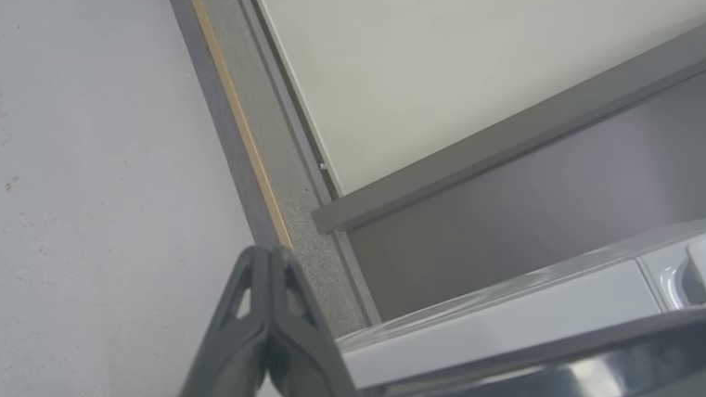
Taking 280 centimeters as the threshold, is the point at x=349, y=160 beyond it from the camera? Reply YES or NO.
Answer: NO
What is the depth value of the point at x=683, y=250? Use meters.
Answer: about 0.460 meters
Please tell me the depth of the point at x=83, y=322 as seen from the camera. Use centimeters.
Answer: about 71.2 centimeters
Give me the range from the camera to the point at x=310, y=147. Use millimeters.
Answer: about 1585 millimeters
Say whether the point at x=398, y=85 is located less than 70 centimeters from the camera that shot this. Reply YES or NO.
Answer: NO
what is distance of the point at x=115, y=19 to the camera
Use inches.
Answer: about 46.3 inches
